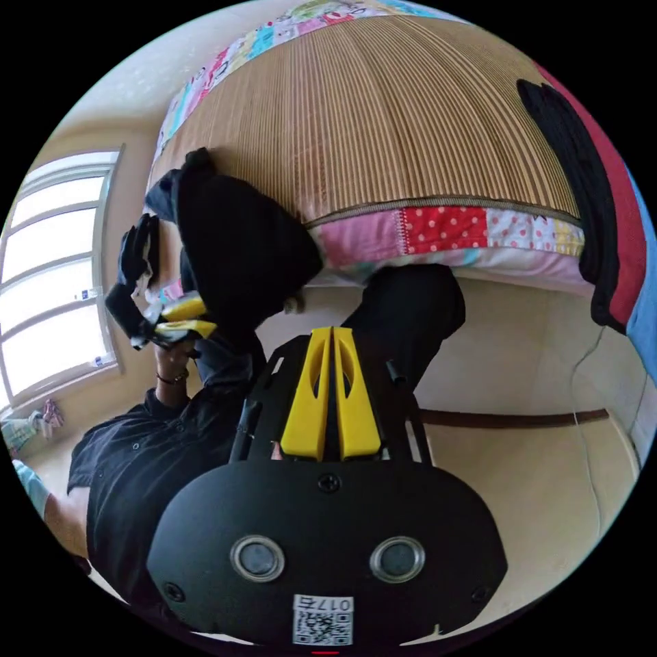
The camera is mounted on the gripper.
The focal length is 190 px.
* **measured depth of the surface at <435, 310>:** 23.3 cm
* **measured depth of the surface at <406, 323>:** 22.9 cm
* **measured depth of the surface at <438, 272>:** 23.5 cm
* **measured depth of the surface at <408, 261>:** 24.0 cm
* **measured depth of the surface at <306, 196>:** 24.6 cm
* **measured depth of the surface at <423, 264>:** 24.1 cm
